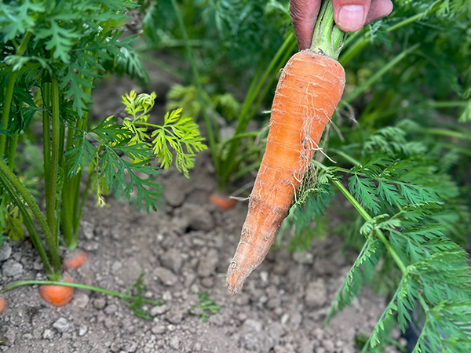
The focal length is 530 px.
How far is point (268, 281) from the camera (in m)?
0.49
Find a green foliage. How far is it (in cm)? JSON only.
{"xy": [205, 306], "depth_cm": 43.8}
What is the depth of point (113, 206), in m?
0.50
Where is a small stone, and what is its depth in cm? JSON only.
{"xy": [208, 263], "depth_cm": 46.9}
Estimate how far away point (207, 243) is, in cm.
49.6
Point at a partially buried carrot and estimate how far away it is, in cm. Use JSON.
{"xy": [57, 292], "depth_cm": 40.1}
